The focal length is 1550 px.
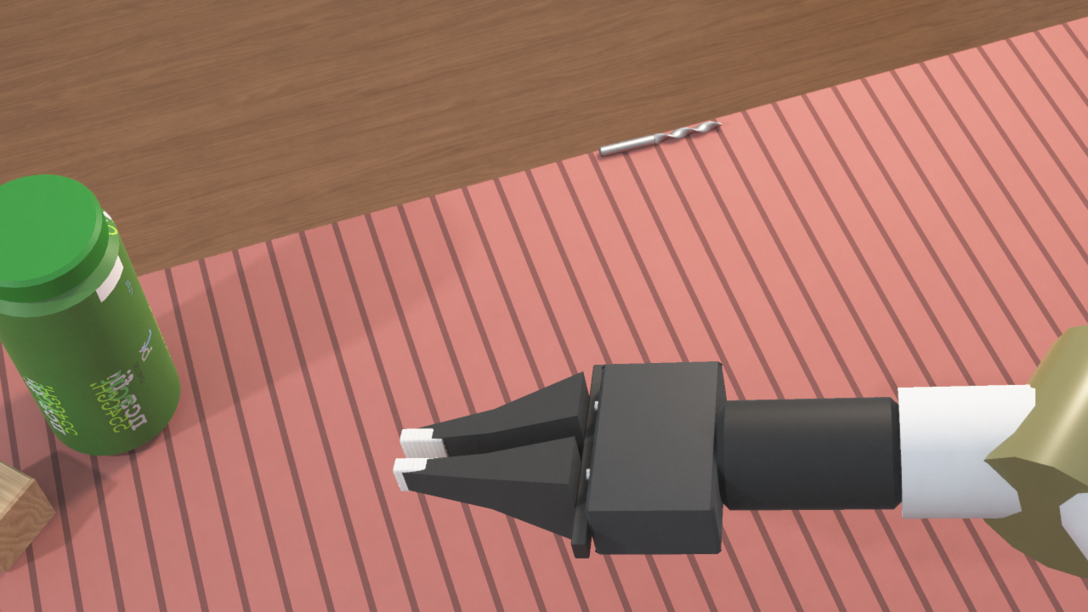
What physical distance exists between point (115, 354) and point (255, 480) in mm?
98

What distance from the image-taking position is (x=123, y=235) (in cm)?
183.9

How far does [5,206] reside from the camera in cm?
67.2

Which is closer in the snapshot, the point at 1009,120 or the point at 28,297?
the point at 28,297

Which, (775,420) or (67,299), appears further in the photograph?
(67,299)

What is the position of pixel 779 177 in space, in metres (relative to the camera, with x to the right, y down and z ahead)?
(0.130, -0.071, 0.855)

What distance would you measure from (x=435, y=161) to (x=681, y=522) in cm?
134.4

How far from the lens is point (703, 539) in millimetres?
589

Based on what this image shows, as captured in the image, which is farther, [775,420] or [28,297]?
[28,297]

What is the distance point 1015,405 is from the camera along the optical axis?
57.0 cm

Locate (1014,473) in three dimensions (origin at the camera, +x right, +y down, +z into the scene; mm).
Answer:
(170, 61, 558)

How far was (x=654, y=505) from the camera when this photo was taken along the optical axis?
1.905 ft

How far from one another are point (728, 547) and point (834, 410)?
0.16 metres

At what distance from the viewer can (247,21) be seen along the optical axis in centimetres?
203.8

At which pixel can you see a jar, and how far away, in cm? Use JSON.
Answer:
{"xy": [80, 319], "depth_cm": 67.3}

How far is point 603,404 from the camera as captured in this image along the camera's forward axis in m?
0.62

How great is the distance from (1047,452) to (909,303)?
0.861 feet

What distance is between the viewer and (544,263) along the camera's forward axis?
0.83m
